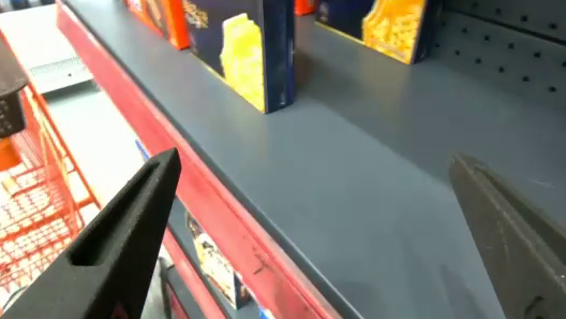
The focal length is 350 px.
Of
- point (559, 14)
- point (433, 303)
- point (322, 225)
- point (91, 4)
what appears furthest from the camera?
point (91, 4)

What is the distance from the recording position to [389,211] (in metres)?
0.257

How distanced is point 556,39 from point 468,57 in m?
0.081

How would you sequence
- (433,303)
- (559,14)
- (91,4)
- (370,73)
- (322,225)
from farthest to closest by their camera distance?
1. (91,4)
2. (370,73)
3. (559,14)
4. (322,225)
5. (433,303)

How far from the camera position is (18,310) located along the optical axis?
67 mm

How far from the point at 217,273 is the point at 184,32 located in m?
0.375

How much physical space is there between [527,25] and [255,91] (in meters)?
0.269

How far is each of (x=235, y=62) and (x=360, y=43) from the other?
0.190 m

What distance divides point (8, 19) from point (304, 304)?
1871 mm

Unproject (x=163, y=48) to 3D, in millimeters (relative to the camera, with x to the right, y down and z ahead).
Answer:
(-146, -136, 440)

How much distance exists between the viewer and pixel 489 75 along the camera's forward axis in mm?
378

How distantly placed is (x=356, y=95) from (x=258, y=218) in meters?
0.182

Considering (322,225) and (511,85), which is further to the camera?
(511,85)

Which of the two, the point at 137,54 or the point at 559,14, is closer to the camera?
the point at 559,14

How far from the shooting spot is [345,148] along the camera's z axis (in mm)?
307

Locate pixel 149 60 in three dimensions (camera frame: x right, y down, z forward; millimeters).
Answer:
(-155, -115, 419)

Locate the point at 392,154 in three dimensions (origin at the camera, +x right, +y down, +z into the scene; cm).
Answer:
(9.6, -0.5, 30.2)

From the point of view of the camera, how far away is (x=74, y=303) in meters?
0.067

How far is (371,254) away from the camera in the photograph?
0.762 feet

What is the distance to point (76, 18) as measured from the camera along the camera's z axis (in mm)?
506

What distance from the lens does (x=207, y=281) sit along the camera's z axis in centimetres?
63.2

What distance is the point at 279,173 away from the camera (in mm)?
287

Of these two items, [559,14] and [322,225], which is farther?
[559,14]
